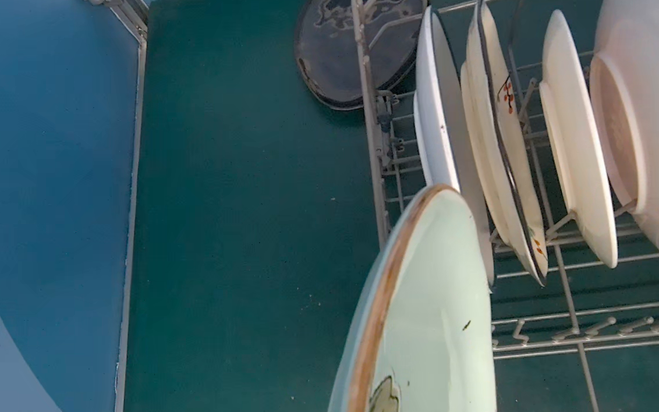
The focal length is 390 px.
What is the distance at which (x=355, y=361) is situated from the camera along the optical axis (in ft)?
0.264

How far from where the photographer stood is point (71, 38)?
53.0cm

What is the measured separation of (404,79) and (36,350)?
0.487 m

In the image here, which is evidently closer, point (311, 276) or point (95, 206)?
point (311, 276)

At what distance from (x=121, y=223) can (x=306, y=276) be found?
0.271m

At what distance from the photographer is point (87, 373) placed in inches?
17.30

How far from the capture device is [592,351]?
34.5 cm

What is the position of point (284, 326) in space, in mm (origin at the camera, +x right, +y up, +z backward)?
(-50, -127, -417)

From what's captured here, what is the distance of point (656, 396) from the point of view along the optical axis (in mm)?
325

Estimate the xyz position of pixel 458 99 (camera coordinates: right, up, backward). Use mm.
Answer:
(82, 61, -260)

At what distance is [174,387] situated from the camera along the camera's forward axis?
1.388 feet

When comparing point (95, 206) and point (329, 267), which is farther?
point (95, 206)

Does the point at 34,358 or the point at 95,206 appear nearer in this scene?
the point at 34,358

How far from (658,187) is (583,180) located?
39 millimetres

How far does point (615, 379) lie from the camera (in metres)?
0.335

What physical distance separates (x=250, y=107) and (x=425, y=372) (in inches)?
17.17

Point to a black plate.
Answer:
(344, 34)

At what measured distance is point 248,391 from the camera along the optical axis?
15.84 inches
